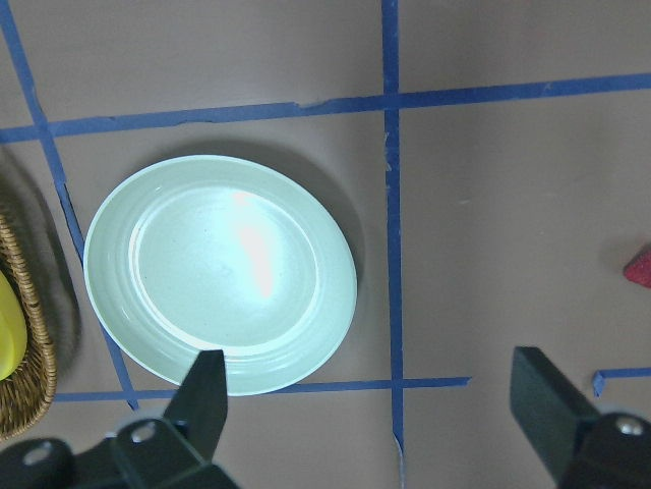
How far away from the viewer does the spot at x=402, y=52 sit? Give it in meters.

0.30 m

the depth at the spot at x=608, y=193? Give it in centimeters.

33 cm

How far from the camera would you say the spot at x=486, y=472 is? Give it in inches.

18 in

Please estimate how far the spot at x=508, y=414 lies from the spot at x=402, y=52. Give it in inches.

12 in

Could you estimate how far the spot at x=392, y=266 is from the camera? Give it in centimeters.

36 cm

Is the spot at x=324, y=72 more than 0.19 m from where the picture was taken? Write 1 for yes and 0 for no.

1

